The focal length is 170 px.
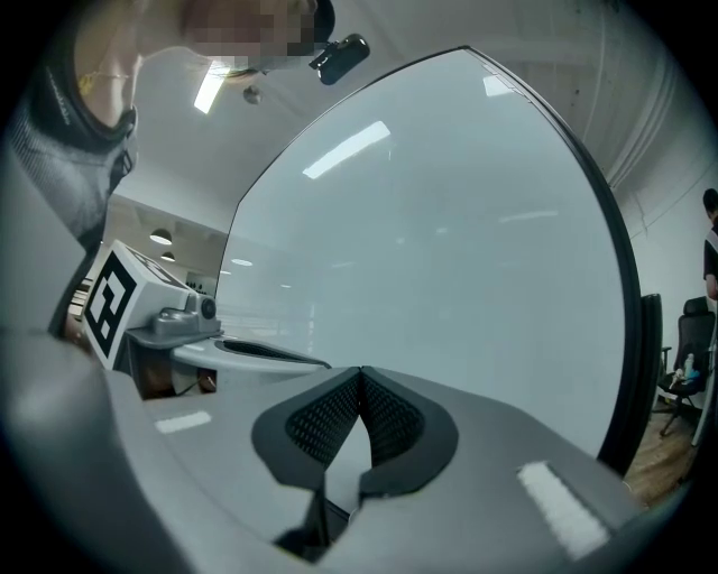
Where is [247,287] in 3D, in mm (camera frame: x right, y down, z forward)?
(-338, 6, 453)

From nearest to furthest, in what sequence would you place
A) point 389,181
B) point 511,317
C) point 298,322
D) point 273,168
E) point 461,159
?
point 511,317 < point 461,159 < point 389,181 < point 298,322 < point 273,168

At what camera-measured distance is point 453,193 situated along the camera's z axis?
15.5 cm

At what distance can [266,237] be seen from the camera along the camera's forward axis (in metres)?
0.426

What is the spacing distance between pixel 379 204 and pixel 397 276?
0.104 meters

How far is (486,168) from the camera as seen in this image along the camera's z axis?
133mm

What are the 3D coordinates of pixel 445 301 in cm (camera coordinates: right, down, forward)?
(7.9, 1.4, 14.8)

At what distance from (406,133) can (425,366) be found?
0.316 meters

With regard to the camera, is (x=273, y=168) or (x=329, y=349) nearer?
(x=329, y=349)

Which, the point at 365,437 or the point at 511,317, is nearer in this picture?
the point at 511,317

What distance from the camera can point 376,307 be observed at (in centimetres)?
19.2

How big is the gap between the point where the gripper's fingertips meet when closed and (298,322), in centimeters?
19.4

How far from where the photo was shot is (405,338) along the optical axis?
0.166 m

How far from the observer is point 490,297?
0.124 m

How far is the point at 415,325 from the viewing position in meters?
0.162

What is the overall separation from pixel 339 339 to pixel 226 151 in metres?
2.649

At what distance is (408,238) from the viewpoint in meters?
0.182

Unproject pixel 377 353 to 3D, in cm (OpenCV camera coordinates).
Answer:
(1.9, 7.6, 18.1)

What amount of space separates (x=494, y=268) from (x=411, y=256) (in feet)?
0.270

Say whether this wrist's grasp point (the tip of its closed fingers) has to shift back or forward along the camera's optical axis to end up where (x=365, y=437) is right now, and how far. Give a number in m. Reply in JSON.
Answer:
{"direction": "forward", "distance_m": 0.056}

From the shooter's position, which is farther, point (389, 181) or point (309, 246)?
point (309, 246)

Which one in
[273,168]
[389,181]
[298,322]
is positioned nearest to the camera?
[389,181]

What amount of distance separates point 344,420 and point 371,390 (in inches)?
1.00

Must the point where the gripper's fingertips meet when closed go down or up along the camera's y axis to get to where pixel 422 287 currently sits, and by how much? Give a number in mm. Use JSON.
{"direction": "up", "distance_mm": 51}

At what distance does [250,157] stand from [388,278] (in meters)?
2.558

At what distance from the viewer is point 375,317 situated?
19.1cm

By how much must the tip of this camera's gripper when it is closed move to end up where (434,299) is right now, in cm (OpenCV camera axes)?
(7.8, -3.9, 4.8)
